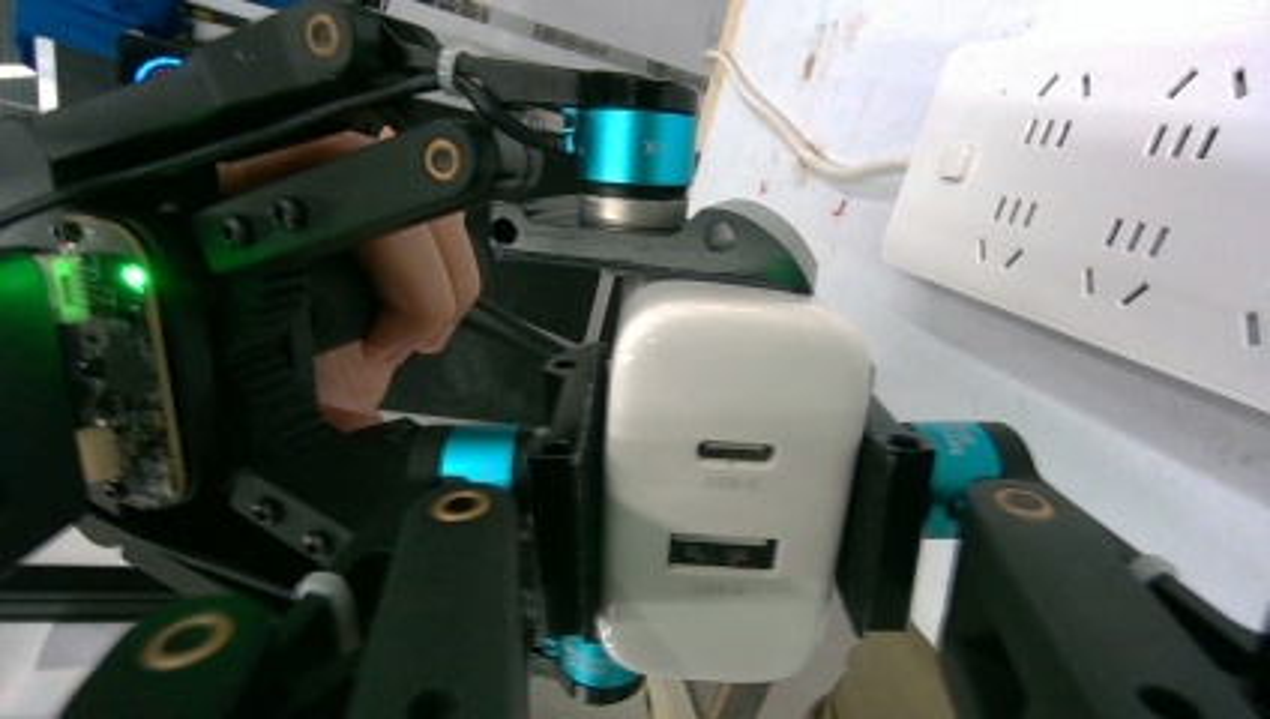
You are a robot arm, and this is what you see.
To find the power strip in a copy of this photo rotated 180 degrees, should you look on the right or left?
Left
If a horizontal line sweeps down the photo from its top edge, which would it touch first, the power strip or the white plug-in charger?
The power strip
After a horizontal flip of the picture, which one should I tell a viewer is the leftmost, the power strip or the white plug-in charger?
The power strip
Suppose the picture is drawn on a screen starting at its top row. Which shows up first, the white plug-in charger or the power strip?
The power strip
With fake shallow focus locked on the nearest part of the scene, which of the power strip or the white plug-in charger would look crisper?
The white plug-in charger
If a cord tied at the lens exactly reached the white plug-in charger, would it be too short for the power strip?
Yes
